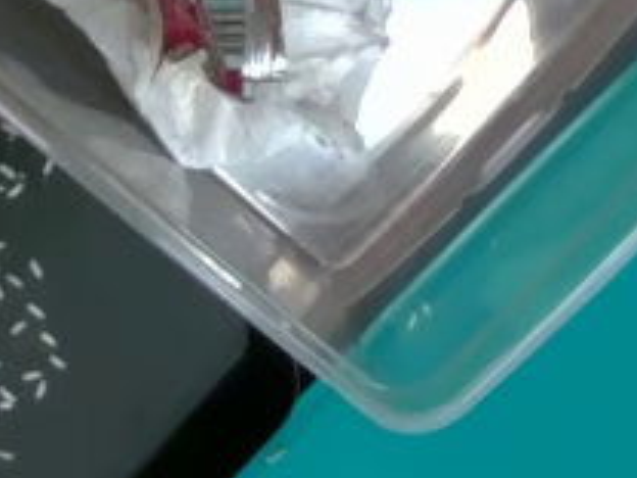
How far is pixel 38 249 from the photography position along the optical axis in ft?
1.099

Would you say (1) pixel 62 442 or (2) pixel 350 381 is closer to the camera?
(2) pixel 350 381

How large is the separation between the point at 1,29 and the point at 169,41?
0.180 feet

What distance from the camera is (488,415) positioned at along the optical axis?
1.281 feet

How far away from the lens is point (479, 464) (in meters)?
0.396

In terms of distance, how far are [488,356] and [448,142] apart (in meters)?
0.105

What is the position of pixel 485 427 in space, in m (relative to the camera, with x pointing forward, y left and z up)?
(0.392, -0.066, -0.074)

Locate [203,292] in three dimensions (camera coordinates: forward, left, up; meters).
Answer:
(0.353, 0.040, -0.019)

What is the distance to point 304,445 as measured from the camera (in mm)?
377

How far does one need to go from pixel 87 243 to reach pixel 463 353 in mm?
138

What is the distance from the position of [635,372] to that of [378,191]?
0.137 m

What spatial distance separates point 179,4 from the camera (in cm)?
26.4

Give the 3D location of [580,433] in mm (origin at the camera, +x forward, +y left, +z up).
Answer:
(402, -106, -78)

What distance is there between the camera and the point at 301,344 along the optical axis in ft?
0.845

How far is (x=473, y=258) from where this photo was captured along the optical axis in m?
0.356

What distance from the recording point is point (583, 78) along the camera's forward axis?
349mm

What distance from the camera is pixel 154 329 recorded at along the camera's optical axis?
35.2cm

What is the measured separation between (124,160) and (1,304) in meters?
0.075

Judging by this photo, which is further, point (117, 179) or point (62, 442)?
point (62, 442)
